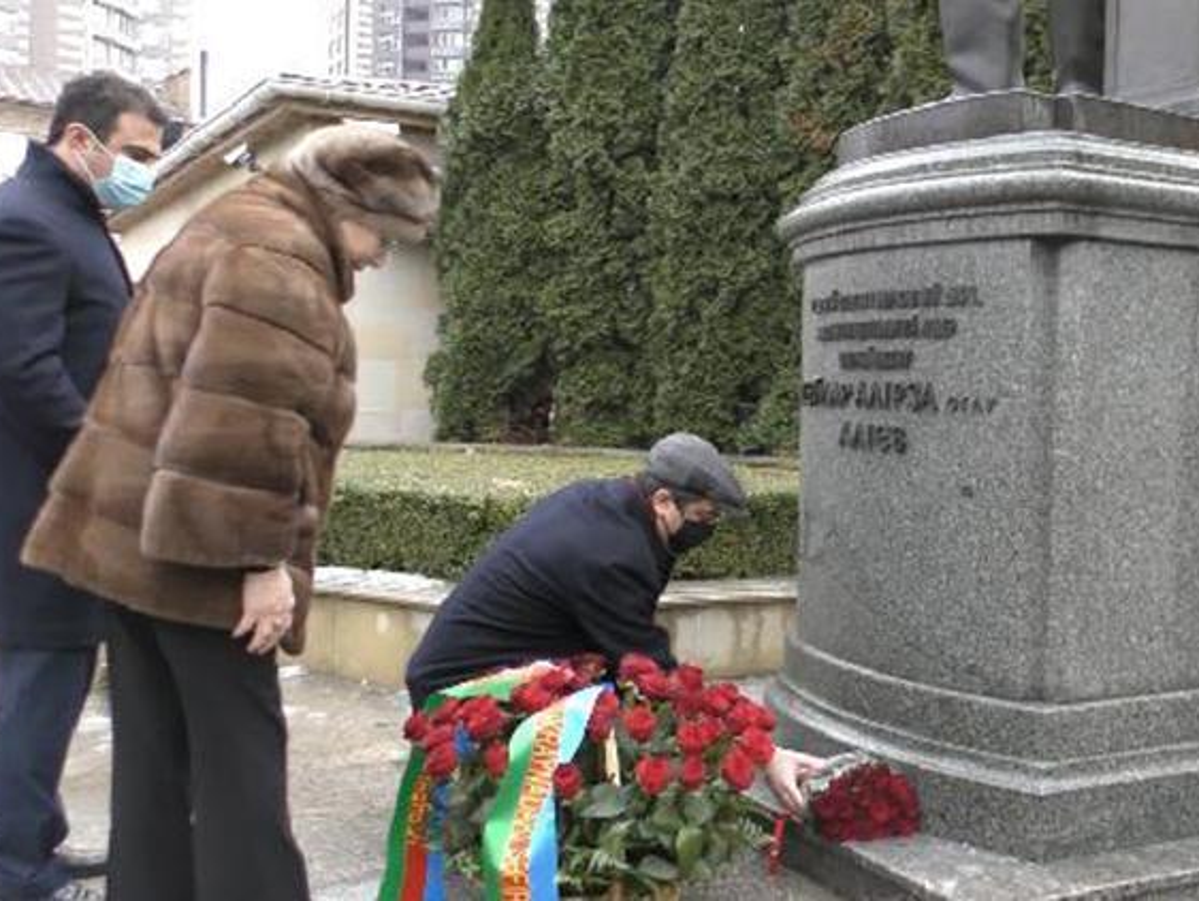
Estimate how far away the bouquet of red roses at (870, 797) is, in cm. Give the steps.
Opposite edges: (807, 801), (920, 801)
Actual size: about 28.3 cm
Size in the image = 920 - 807 = 113 px
Focal length: about 1490 px
Depth = focal length * actual size / size in the image = 1490 * 28.3 / 113 = 373.2 cm
